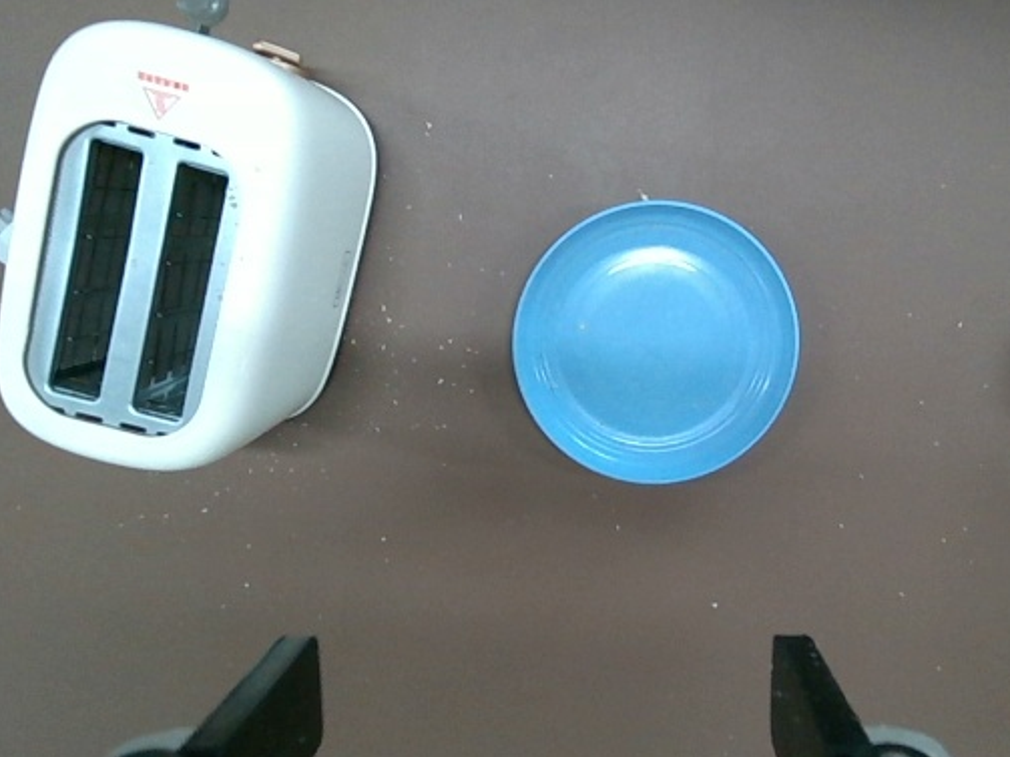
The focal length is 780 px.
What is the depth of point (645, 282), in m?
0.55
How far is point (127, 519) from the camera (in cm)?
56.4
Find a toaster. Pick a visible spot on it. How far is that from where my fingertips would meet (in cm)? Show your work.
Where the fingertips would meet: pixel (548, 654), depth ≈ 16.4 cm
Toaster: pixel (181, 231), depth ≈ 38.8 cm
Ahead = object depth - fingertip depth = 38.8 - 16.4 = 22.4 cm
Right of the fingertips ≈ -19.8 cm
Down from the fingertips ≈ -12.7 cm
Total distance = √(ahead² + right² + down²) = √(22.4² + (-19.8)² + (-12.7)²) = 32.5 cm
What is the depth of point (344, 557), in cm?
57.8
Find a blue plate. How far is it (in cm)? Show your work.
Position in the image: (655, 322)
Edge pixels: (555, 442), (756, 241)
Size in pixels = √((756 - 555)² + (442 - 241)²) = 284 px
True size ≈ 19.7 cm
Distance from the camera = focal length × true size / size in pixels = 780 × 19.7 / 284 = 54.1 cm
